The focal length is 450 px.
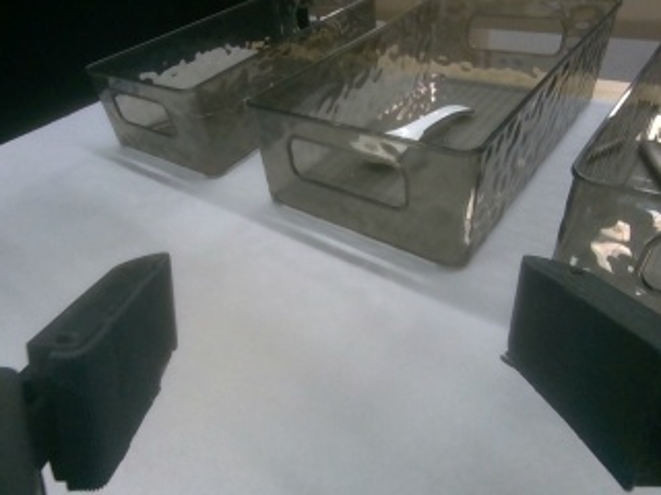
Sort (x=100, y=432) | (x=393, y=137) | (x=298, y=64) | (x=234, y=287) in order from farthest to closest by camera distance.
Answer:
(x=298, y=64) > (x=234, y=287) > (x=393, y=137) > (x=100, y=432)

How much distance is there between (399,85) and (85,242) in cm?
30.5

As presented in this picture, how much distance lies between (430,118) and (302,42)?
0.430ft

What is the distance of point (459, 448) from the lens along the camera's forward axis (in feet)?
0.606

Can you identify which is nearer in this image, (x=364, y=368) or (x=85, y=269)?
(x=364, y=368)

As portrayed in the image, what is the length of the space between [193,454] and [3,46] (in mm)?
586

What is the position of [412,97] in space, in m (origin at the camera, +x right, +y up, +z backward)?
(0.077, 0.144, -0.437)

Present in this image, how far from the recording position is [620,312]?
7.6cm

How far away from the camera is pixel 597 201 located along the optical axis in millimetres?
185

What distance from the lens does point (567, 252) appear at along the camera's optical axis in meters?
0.209

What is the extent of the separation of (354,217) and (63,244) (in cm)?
21.5

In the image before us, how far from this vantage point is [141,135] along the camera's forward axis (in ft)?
1.296

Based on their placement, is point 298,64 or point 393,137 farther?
point 298,64

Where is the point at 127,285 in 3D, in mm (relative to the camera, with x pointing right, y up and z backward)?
(-36, -7, -77)

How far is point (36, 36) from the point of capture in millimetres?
550

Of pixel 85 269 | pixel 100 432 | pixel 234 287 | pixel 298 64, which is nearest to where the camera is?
pixel 100 432

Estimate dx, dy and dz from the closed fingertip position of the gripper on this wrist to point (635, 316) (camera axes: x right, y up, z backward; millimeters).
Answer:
(47, -4, 38)

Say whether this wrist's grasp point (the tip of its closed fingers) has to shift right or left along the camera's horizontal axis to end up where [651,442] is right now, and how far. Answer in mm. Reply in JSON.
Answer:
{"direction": "right", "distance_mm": 46}

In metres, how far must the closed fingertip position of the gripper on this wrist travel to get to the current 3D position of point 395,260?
0.162

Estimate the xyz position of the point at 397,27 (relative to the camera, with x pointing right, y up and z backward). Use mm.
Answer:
(57, 191, -393)

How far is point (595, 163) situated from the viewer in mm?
227

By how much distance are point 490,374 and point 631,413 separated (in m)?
0.144

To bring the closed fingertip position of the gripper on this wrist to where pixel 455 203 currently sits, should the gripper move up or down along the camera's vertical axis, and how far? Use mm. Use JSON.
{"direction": "up", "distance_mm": 29}

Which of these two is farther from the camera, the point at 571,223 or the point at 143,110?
the point at 143,110

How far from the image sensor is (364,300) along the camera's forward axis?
249 millimetres

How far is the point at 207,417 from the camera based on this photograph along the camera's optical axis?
20.4 centimetres

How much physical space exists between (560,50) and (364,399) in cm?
35.5
